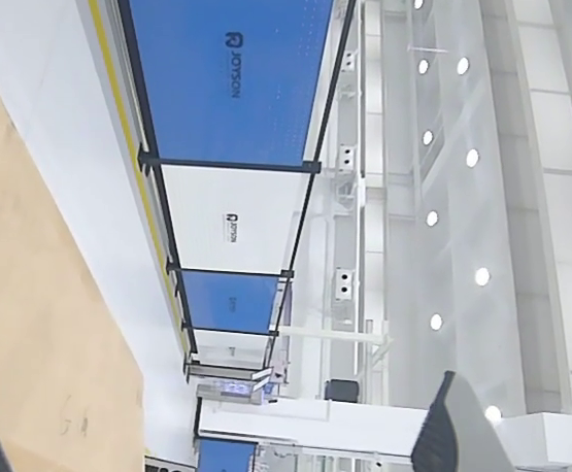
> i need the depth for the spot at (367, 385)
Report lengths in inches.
The z-distance from the camera to the spot at (367, 385) is 279.9 inches.
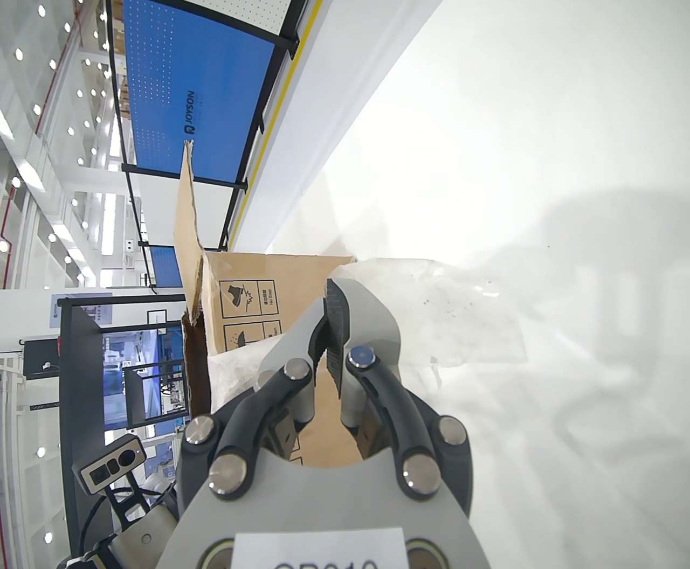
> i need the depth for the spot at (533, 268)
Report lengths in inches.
The z-distance from the camera to the spot at (533, 268) is 5.8 inches.
